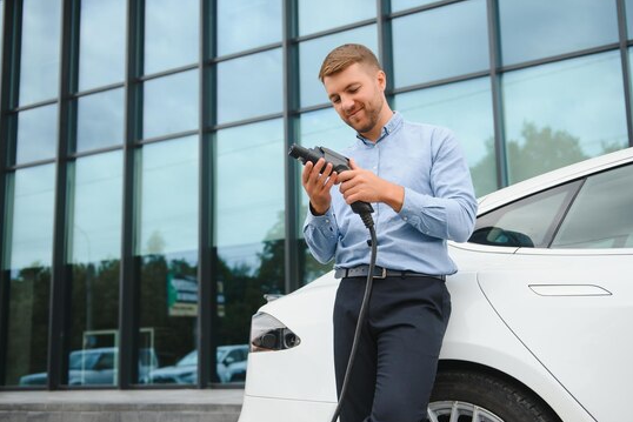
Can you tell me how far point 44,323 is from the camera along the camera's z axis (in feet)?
35.4

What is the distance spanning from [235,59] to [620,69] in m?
4.95

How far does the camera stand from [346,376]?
80.5 inches

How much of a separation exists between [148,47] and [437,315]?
9.55 metres

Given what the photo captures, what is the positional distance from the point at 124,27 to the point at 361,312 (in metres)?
9.97

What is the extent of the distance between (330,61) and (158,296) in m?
8.25

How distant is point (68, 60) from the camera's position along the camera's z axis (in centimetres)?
1139

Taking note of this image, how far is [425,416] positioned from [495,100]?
652 cm

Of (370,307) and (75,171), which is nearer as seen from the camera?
(370,307)

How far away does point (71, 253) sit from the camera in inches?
425

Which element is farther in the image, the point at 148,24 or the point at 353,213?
the point at 148,24

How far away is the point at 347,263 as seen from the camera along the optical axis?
2186mm

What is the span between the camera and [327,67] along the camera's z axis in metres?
2.13

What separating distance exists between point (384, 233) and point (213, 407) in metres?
3.93

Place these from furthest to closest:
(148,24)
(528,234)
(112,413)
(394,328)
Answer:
(148,24), (112,413), (528,234), (394,328)

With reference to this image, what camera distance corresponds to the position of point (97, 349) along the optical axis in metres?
10.3

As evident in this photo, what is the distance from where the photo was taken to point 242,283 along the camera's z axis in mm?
9351

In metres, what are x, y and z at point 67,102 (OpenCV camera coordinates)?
(-3.79, -1.65, 11.22)

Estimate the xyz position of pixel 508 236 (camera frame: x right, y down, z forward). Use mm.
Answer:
(640, 86, 2423)

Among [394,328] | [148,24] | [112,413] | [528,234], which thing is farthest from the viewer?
[148,24]

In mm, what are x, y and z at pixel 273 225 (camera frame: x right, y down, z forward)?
(-544, 179, 9281)

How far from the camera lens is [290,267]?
8.94m

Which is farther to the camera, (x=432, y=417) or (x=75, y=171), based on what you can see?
(x=75, y=171)
